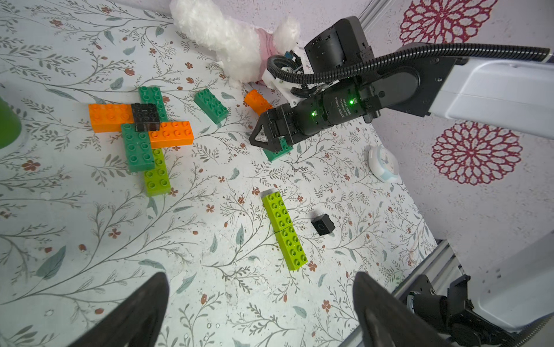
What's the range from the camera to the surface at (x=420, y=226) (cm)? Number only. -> 57.4
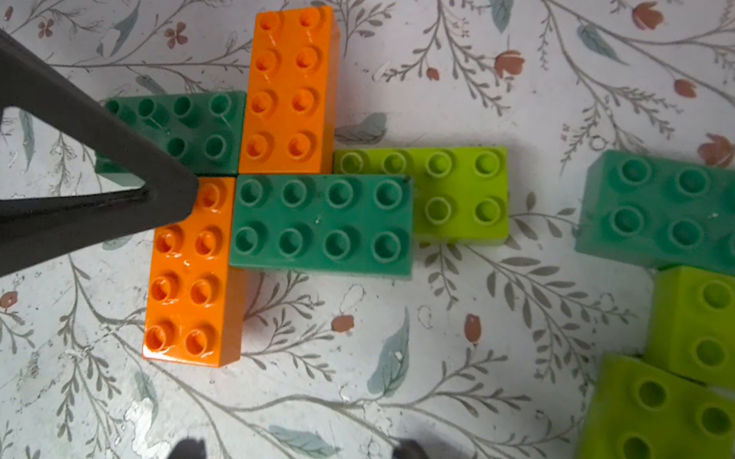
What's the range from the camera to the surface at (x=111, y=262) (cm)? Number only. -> 20.8
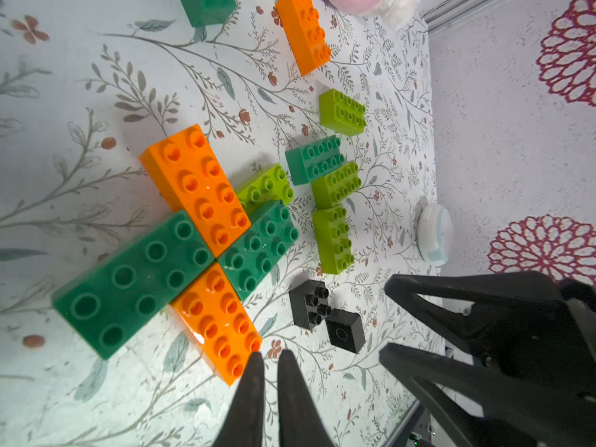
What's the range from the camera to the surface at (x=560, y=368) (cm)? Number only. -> 13.7
